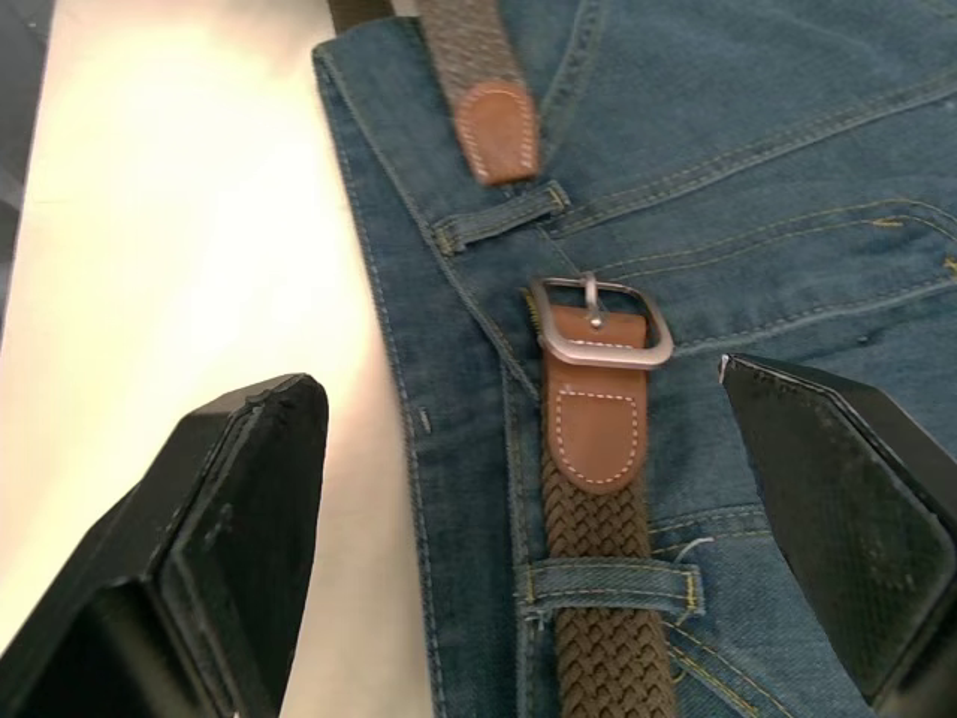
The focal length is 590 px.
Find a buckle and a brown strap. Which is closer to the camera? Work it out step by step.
Buckle: at (579, 352), depth: about 17.2 cm
Brown strap: at (480, 75), depth: about 22.5 cm
Comparison: 17.2 < 22.5
Closer: buckle
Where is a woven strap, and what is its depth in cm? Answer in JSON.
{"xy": [613, 654], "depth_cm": 14.6}
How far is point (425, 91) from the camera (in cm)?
23.9
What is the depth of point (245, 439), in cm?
6.9
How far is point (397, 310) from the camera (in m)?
0.205
